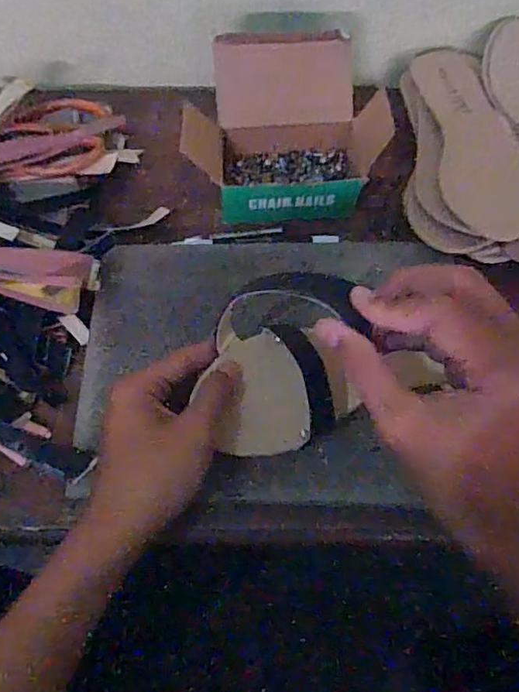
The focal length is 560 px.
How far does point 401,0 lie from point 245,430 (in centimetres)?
41.8

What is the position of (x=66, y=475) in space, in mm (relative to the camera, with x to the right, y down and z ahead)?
(-136, 91, 385)

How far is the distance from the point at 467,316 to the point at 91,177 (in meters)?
0.37

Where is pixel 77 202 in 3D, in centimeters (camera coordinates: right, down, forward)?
(-15.9, -12.4, 48.2)

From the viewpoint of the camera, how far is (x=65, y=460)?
390mm

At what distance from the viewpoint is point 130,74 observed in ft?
1.89

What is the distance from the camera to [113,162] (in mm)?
503

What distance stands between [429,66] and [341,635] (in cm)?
48.9

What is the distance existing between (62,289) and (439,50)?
0.41m

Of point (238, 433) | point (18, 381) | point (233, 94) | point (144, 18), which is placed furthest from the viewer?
point (144, 18)

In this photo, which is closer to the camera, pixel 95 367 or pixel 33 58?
pixel 95 367

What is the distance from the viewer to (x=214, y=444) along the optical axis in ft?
1.16

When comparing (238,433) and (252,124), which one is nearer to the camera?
(238,433)

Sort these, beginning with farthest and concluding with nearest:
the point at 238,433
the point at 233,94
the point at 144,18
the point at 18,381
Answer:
the point at 144,18
the point at 233,94
the point at 18,381
the point at 238,433

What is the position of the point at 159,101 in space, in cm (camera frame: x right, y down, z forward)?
(-9.7, -23.5, 54.0)

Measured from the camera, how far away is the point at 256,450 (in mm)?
358

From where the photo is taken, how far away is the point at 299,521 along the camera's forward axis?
0.36 m

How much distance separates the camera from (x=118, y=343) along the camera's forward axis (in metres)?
0.43

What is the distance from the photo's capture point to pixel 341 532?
36.0 centimetres

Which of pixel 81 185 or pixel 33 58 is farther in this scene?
pixel 33 58

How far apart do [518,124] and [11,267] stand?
17.43 inches

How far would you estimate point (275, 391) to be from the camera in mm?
367

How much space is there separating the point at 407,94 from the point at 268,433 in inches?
14.53
